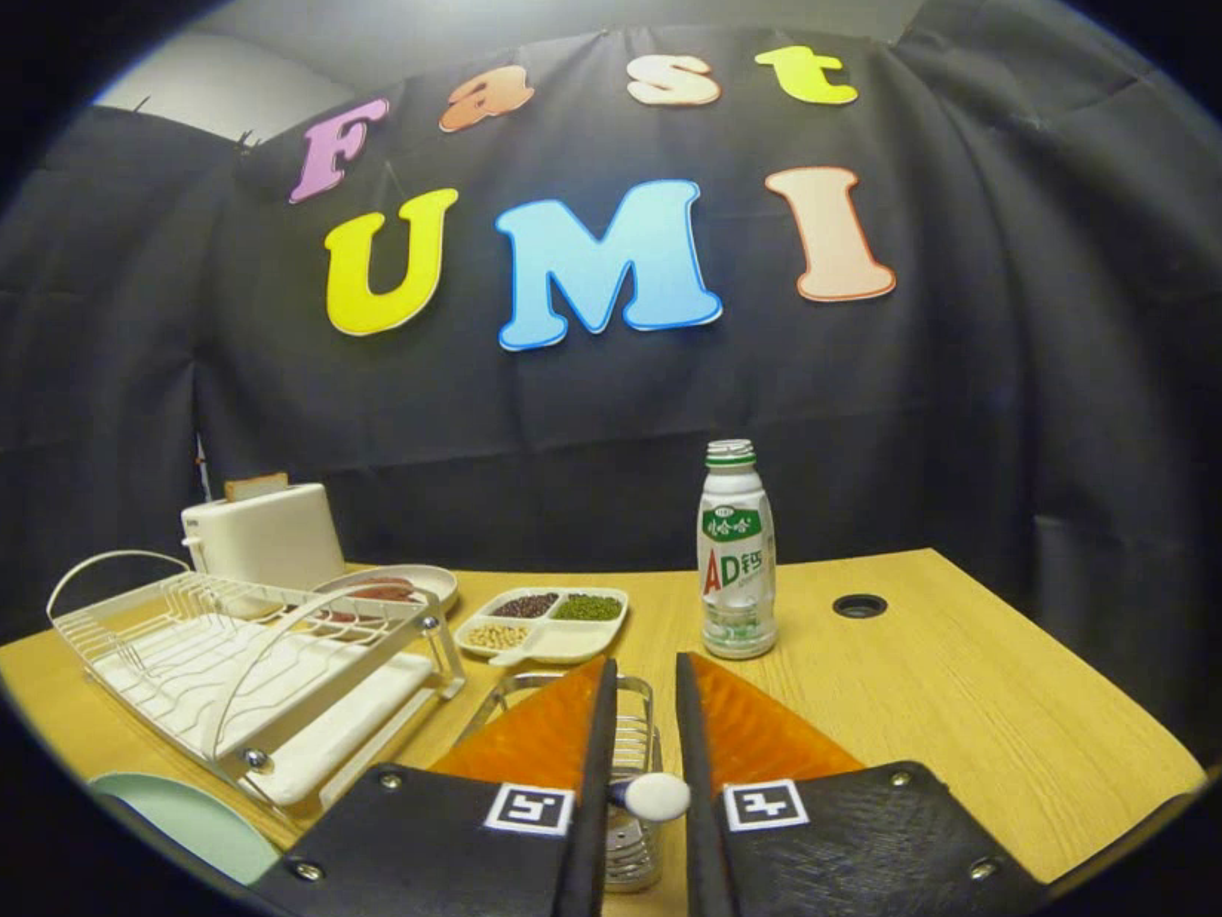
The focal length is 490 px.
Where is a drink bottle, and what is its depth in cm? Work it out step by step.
Location: (737, 557)
Edge pixels: (698, 551), (776, 546)
Apparent span = √((776 − 698)² + (551 − 546)²) = 78 px
Real span ≈ 6.0 cm
Distance = focal length × real span ÷ apparent span = 490 × 6.0 ÷ 78 = 37.7 cm
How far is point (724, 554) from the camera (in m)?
0.355
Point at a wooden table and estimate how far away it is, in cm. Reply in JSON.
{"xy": [967, 705], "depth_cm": 23.6}
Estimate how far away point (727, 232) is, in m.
0.665
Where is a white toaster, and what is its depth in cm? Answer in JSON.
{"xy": [263, 533], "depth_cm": 44.6}
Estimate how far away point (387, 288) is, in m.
0.713
